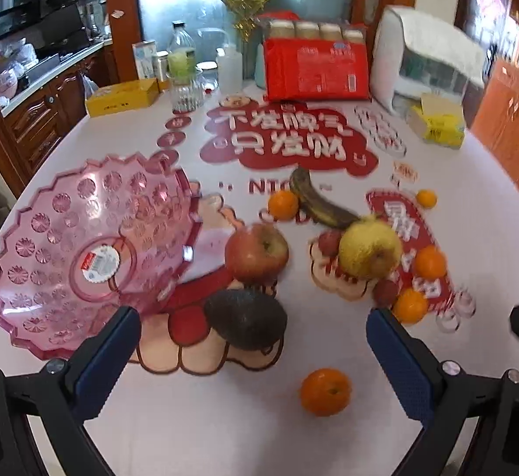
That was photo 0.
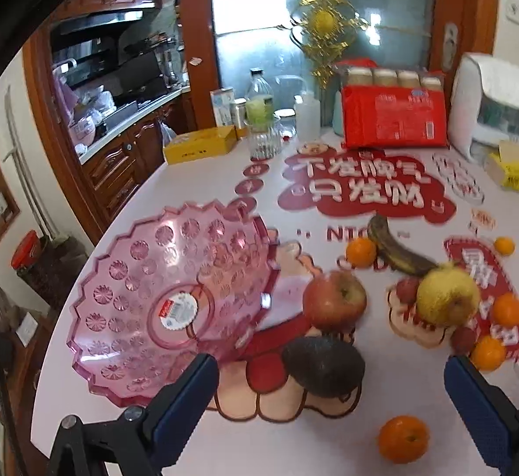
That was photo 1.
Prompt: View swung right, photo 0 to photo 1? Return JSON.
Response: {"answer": "no"}

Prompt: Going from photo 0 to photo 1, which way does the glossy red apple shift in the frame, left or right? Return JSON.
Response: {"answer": "right"}

